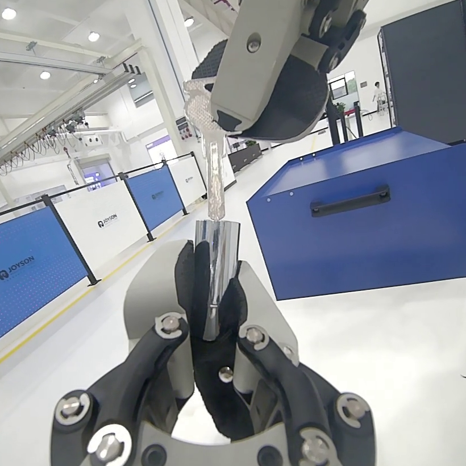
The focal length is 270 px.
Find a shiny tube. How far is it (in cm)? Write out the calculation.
Pixel: (221, 236)
Endpoints: (211, 339), (218, 220)
Size in the image = √((218 − 211)² + (339 − 220)²) = 119 px
True size ≈ 4.8 cm
Distance = focal length × true size ÷ size in the image = 270 × 4.8 ÷ 119 = 10.9 cm
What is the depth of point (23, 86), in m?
5.090
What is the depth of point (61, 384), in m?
1.676
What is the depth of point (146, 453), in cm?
6.0
